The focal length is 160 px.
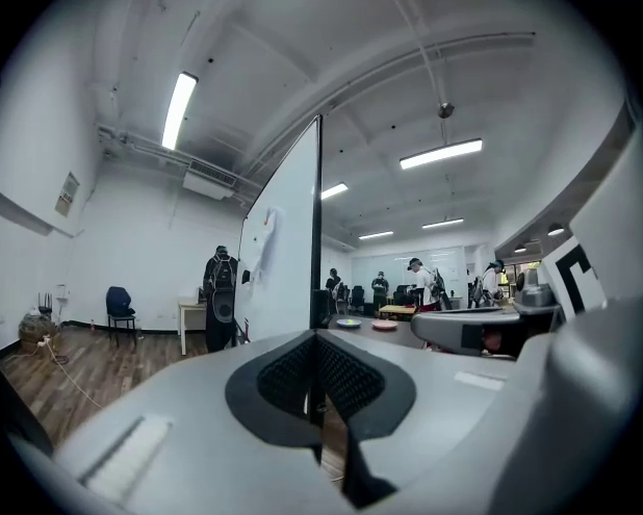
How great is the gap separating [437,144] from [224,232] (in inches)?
183.23

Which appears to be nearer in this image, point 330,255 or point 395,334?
point 395,334

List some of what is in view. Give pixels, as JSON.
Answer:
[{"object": "whiteboard", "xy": [284, 251]}]

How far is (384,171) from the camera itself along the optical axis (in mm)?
3094

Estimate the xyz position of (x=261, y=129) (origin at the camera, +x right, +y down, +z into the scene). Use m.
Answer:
(-0.925, -2.015, 1.963)

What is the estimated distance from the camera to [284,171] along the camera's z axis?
0.591 meters

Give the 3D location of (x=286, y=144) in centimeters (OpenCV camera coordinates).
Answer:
(-56.1, -186.8, 221.6)

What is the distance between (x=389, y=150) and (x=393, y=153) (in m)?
0.130

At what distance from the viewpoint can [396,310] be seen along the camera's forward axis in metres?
2.638

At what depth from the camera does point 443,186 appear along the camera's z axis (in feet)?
10.892

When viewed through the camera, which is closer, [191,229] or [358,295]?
[191,229]

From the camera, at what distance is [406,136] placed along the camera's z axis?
2.137 m

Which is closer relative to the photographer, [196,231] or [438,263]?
[196,231]

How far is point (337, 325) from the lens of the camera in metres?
1.501

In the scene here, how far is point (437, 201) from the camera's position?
402.8cm

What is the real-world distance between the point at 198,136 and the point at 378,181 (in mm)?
3829

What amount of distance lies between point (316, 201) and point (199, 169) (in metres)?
2.980

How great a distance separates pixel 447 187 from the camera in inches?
131.39
